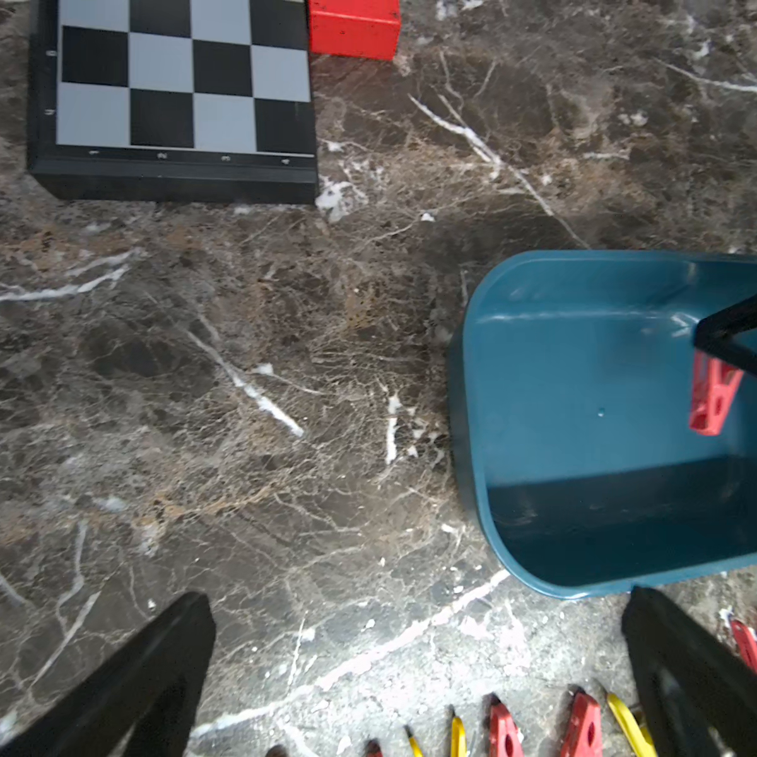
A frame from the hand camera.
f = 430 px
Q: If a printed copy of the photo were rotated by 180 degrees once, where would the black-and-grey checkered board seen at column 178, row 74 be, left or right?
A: Right
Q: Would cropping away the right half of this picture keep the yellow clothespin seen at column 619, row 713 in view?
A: No
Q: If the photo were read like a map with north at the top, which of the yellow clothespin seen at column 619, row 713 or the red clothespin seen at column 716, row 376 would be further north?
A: The red clothespin
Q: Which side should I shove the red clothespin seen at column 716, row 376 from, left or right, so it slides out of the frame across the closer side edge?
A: Left
